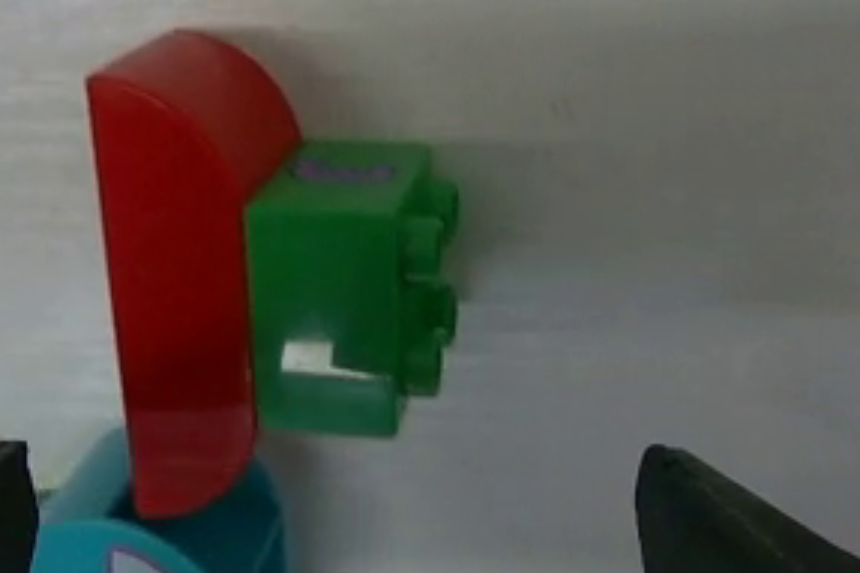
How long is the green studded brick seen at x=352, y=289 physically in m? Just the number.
0.04
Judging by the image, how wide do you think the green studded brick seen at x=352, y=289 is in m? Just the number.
0.03
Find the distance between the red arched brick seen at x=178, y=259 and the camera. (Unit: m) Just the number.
0.15
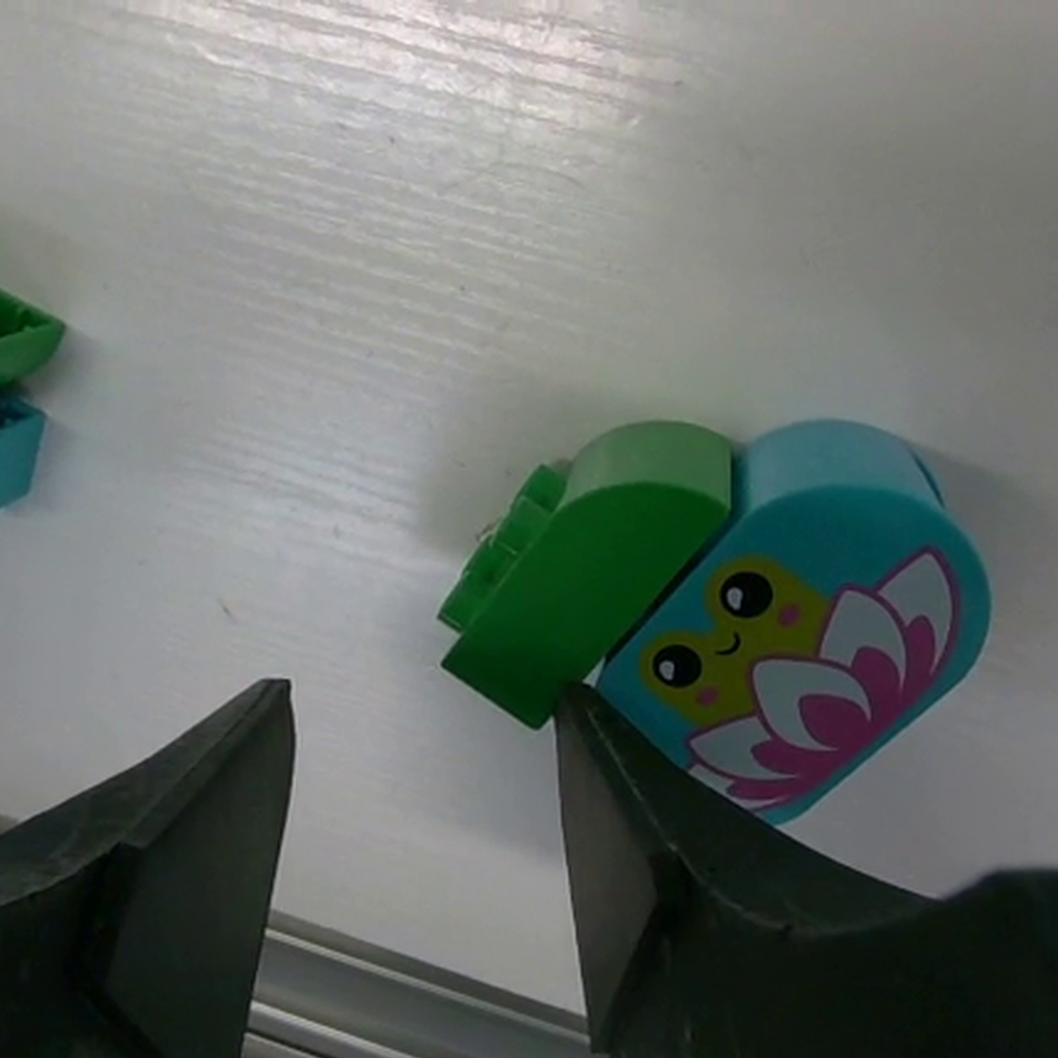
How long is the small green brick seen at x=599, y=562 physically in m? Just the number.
0.05
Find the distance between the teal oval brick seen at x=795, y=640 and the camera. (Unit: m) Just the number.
0.13
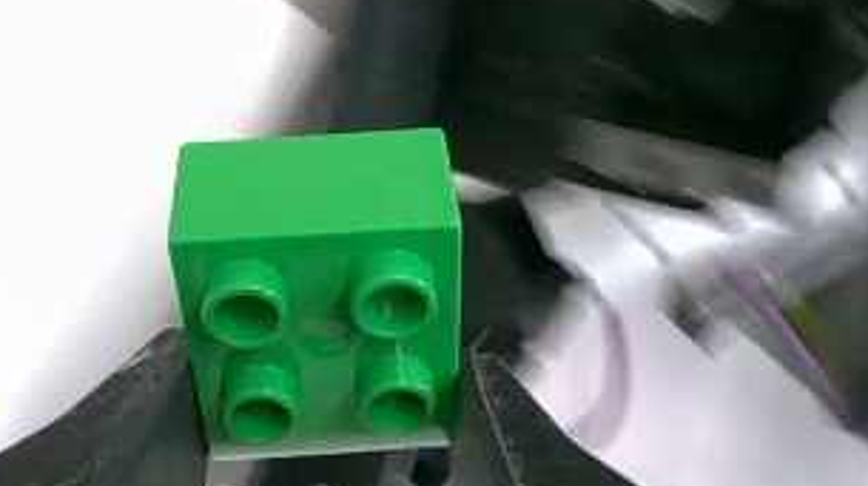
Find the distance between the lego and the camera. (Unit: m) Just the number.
0.13
